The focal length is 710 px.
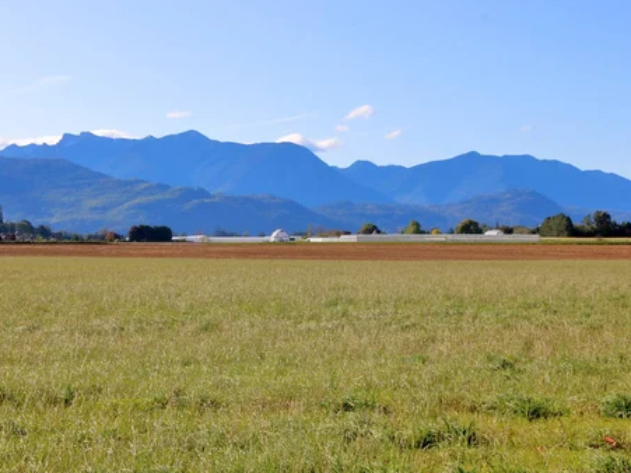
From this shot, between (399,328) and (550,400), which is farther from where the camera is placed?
(399,328)

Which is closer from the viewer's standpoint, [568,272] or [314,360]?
[314,360]

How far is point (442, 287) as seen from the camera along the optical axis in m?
38.1

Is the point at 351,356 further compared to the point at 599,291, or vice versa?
the point at 599,291

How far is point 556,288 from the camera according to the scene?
37073mm

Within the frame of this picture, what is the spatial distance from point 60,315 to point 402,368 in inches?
585

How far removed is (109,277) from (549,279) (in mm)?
29060

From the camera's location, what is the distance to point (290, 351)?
1665 cm

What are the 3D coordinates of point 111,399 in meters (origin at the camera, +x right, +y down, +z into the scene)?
(-3.38, 2.70, 11.61)

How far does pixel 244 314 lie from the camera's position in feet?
82.1

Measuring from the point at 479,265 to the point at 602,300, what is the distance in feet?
141

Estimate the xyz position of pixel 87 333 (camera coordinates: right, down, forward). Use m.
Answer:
(-6.55, 2.80, 20.16)

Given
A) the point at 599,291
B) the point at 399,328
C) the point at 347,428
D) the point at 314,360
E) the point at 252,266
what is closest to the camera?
the point at 347,428

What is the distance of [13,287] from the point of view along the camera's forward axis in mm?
38351

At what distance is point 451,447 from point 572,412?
3.01 meters

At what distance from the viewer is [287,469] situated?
8.28 m

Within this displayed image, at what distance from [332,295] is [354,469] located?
2472 cm

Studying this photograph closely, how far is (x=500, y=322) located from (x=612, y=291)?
47.1ft

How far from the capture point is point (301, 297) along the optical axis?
32048 millimetres

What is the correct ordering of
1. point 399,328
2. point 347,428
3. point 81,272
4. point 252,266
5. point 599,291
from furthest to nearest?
point 252,266
point 81,272
point 599,291
point 399,328
point 347,428

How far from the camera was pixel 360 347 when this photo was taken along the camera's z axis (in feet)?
57.4

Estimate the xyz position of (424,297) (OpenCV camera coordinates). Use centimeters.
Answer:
(487, 273, 3221)

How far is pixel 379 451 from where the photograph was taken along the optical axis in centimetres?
911
